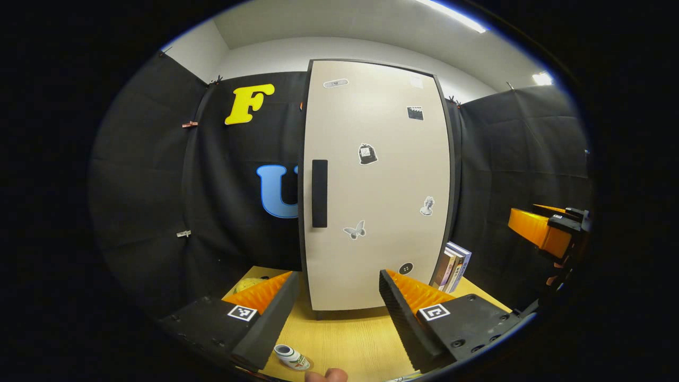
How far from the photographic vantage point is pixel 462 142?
91.0 cm

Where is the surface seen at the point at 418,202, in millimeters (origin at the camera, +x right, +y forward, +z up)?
(207, 404, -26)

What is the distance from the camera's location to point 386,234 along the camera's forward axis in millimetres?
411

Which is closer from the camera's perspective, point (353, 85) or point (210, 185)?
point (353, 85)

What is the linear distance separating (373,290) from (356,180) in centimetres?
37.8

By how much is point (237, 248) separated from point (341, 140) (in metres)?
0.953

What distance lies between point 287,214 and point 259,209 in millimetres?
166

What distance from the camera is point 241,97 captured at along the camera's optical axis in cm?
75.7

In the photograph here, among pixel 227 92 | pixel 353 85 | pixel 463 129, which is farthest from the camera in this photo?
pixel 463 129

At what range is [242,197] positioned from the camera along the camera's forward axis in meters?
0.834

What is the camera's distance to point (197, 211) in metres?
0.751

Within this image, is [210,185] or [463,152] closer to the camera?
[210,185]

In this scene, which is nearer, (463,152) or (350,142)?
(350,142)

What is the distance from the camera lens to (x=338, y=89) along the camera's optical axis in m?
0.363

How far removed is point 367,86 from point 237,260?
1.198m

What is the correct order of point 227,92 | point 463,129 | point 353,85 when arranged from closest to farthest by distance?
point 353,85, point 227,92, point 463,129

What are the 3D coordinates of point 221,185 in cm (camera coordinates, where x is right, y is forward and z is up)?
(-66.3, 79.5, 5.2)

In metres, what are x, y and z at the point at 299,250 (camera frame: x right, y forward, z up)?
(-0.226, 0.909, -0.370)

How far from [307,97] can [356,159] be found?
0.736 ft

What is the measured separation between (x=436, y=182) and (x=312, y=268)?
1.389 feet

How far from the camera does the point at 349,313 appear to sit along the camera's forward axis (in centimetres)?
52.9

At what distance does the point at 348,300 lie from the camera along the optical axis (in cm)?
43.3

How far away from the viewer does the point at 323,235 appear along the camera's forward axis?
1.331 ft
